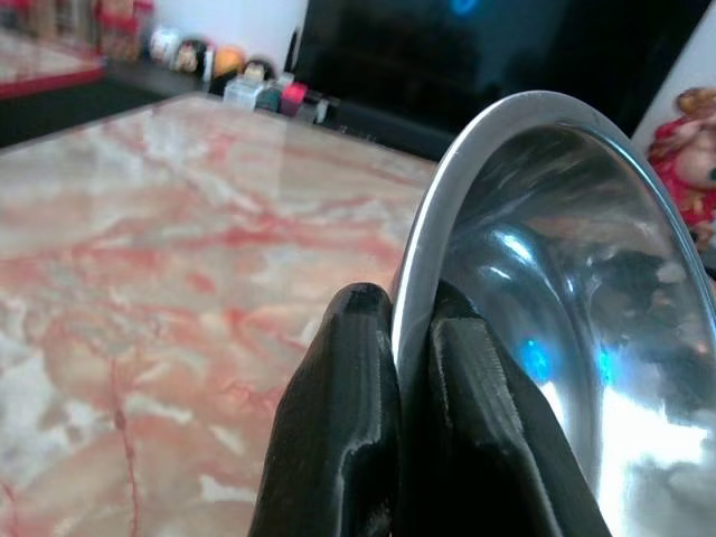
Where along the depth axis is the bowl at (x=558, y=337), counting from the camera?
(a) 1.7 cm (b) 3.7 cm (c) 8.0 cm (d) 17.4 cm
d
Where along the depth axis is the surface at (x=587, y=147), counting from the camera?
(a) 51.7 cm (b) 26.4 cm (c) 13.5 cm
c
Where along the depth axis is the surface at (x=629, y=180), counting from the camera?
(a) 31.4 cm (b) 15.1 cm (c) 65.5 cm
b
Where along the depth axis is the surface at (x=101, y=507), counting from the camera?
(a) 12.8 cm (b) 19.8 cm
b
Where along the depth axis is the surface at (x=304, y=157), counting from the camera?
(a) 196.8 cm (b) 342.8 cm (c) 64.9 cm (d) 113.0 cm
c
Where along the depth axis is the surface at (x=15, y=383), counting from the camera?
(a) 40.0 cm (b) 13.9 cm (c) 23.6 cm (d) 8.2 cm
c
